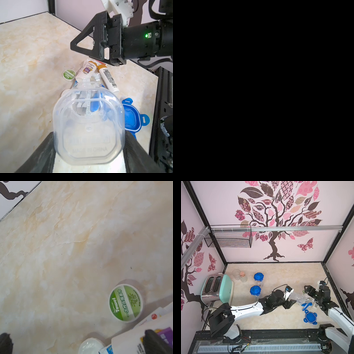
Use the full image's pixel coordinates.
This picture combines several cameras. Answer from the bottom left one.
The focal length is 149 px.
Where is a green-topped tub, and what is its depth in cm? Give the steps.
Position in the image: (126, 302)
Endpoints: (117, 318), (134, 287)
Span in the image = √((134 − 117)² + (318 − 287)²) = 35 px
Actual span ≈ 4.7 cm
Distance = focal length × actual span / span in the image = 149 × 4.7 / 35 = 20.0 cm
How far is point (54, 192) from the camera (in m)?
0.41
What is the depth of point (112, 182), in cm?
30.1
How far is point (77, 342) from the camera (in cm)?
22.9
